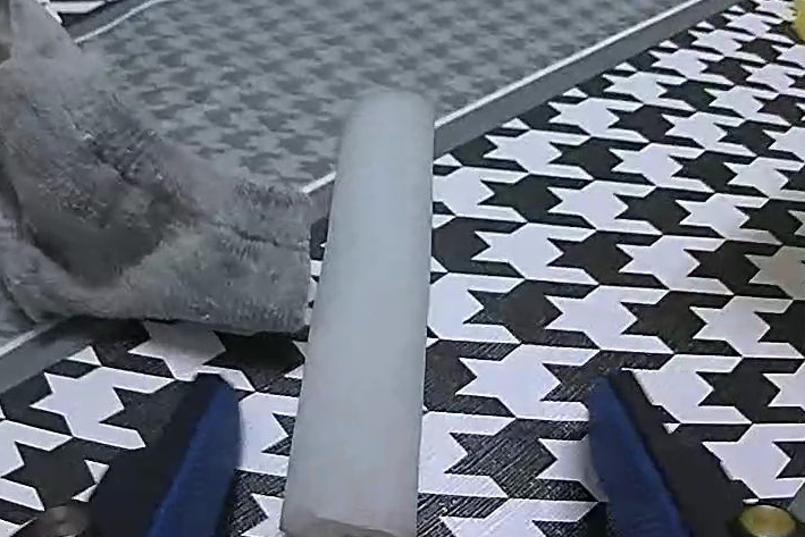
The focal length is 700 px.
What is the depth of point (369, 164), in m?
0.16
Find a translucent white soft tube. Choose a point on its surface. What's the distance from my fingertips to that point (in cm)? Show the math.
Where the fingertips would meet: at (410, 384), depth ~ 13.1 cm
Translucent white soft tube: at (352, 475), depth ~ 11.1 cm
Ahead = object depth - fingertip depth = 11.1 - 13.1 = -2.0 cm
Right of the fingertips ~ -1.0 cm
Down from the fingertips ~ 1.1 cm
Distance = sqrt(ahead**2 + right**2 + down**2) = sqrt((-2.0)**2 + (-1.0)**2 + 1.1**2) = 2.5 cm
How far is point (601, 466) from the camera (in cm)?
10.8
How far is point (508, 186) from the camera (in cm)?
17.2
